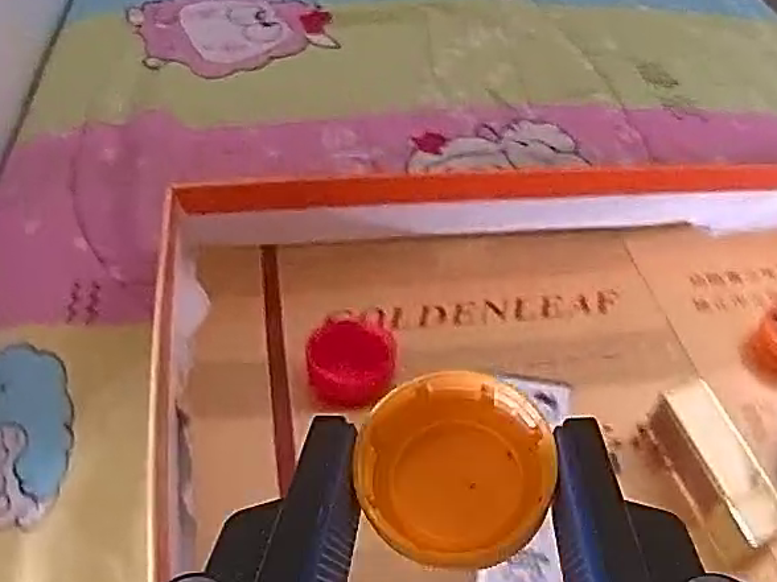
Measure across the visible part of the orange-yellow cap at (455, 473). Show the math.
Real size ~ 3.0 cm
Endpoints: (455, 371), (455, 568)
Size in pixels = 568 - 371 = 197 px
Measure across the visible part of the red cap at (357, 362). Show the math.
Real size ~ 3.0 cm
Endpoints: (305, 362), (395, 362)
Size in pixels = 395 - 305 = 90 px
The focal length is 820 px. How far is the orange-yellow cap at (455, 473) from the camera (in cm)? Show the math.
Distance from the camera = focal length * real size / size in pixels = 820 * 3.0 / 197 = 12.5 cm
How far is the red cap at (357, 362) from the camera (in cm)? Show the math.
Distance from the camera = focal length * real size / size in pixels = 820 * 3.0 / 90 = 27.3 cm
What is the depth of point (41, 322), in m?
0.274
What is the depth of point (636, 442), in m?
0.263
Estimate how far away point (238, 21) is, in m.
0.456
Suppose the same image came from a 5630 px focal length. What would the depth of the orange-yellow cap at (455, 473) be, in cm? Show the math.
Distance from the camera = focal length * real size / size in pixels = 5630 * 3.0 / 197 = 85.7 cm
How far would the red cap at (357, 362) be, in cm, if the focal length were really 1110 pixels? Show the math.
Distance from the camera = focal length * real size / size in pixels = 1110 * 3.0 / 90 = 37.0 cm
